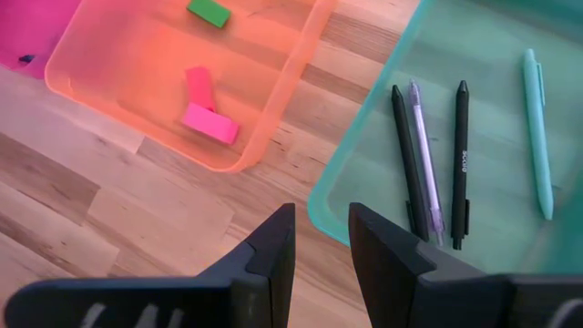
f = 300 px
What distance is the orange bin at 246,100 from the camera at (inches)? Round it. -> Looks like 11in.
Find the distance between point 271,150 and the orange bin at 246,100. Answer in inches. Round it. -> They're about 2in apart.
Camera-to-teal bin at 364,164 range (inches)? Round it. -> The camera is 11in from the teal bin at 364,164.
